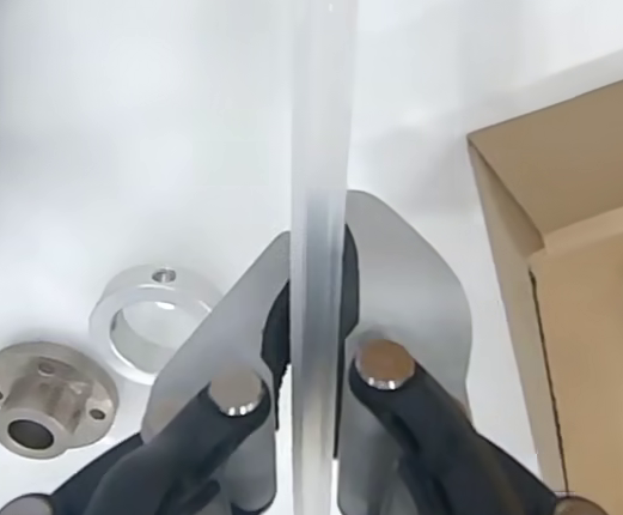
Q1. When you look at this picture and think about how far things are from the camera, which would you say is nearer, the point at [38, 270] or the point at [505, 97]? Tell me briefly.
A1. The point at [505, 97].

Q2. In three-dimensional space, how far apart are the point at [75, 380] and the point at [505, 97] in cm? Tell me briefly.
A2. Just about 20.6 cm.

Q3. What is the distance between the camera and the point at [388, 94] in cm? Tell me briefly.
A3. The camera is 18.8 cm from the point at [388, 94].

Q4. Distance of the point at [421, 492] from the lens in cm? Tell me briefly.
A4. Approximately 7.7 cm.

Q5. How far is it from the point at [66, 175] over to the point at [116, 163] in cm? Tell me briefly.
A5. Close to 1.9 cm.

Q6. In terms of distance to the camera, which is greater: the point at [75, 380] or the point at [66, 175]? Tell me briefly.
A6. Looks like the point at [75, 380].

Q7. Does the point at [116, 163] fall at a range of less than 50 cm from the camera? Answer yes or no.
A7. yes

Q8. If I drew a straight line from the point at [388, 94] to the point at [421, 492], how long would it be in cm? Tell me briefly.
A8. 13.9 cm

